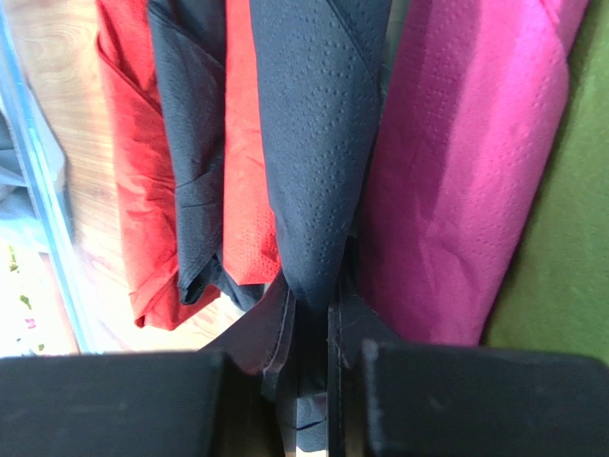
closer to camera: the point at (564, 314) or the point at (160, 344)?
the point at (564, 314)

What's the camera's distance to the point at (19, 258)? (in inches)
24.4 in

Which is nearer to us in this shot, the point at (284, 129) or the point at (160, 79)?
the point at (284, 129)

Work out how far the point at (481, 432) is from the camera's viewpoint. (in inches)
1.1 in

